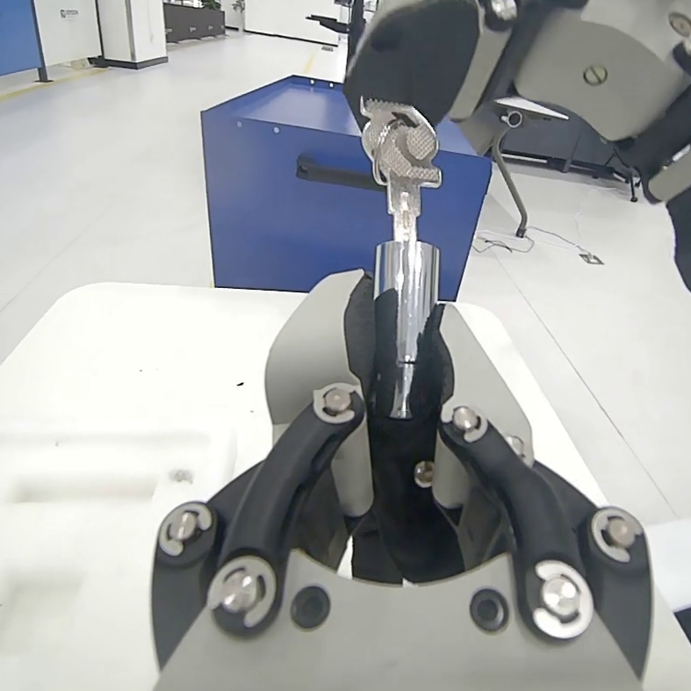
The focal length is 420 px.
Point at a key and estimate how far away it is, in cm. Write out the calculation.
Pixel: (401, 142)
Edges: (373, 175), (433, 155)
Size in pixels = sqrt((433 - 373)**2 + (175 - 155)**2) = 63 px
True size ~ 2.0 cm
Depth = focal length * true size / size in pixels = 420 * 2.0 / 63 = 13.3 cm
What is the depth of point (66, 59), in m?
4.273
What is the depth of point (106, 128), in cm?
301.1
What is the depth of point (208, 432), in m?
0.345
